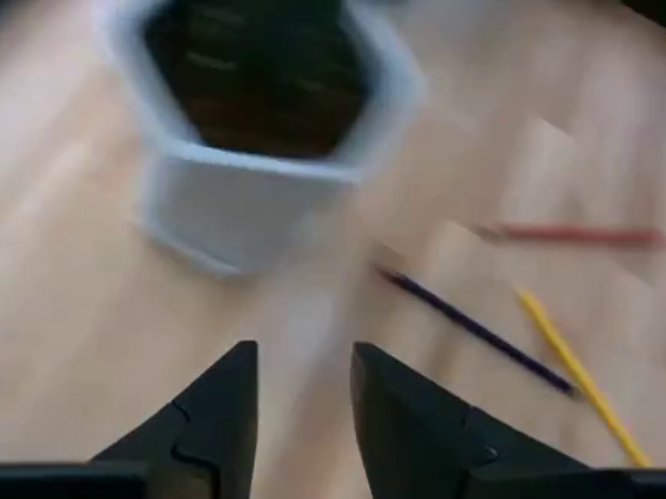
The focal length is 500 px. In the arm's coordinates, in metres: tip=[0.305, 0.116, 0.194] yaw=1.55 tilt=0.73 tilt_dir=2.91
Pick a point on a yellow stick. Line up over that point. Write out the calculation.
Yellow stick: at (531, 304)
Going straight down, the gripper lands at: (222, 434)
Gap right in the picture: about 0.232 m
Gap up in the picture: about 0.096 m
Picture right, in the arm's axes = (cos(yaw), sin(yaw)) = (cos(1.55), sin(1.55)) = (0.021, 1.000)
Picture up, in the arm's axes = (-sin(yaw), cos(yaw)) = (-1.000, 0.021)
Move = gap right * picture right + gap up * picture up = 0.232 * (0.021, 1.000) + 0.096 * (-1.000, 0.021) = (-0.091, 0.234) m
New position = tip + move = (0.305, 0.116) + (-0.091, 0.234) = (0.214, 0.350) m
Distance to move = sqrt((-0.091)^2 + 0.234^2) = 0.251 m
Lined up to begin with (within 0.02 m)? 0.251 >= 0.02, so no
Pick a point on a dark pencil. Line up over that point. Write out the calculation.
Dark pencil: at (392, 275)
Going straight down, the gripper lands at: (222, 434)
Gap right in the picture: about 0.120 m
Gap up in the picture: about 0.112 m
Picture right, in the arm's axes = (cos(yaw), sin(yaw)) = (cos(1.55), sin(1.55)) = (0.021, 1.000)
Picture up, in the arm's axes = (-sin(yaw), cos(yaw)) = (-1.000, 0.021)
Move = gap right * picture right + gap up * picture up = 0.120 * (0.021, 1.000) + 0.112 * (-1.000, 0.021) = (-0.109, 0.122) m
New position = tip + move = (0.305, 0.116) + (-0.109, 0.122) = (0.196, 0.238) m
Distance to move = sqrt((-0.109)^2 + 0.122^2) = 0.164 m
Lined up to begin with (within 0.02 m)? 0.164 >= 0.02, so no
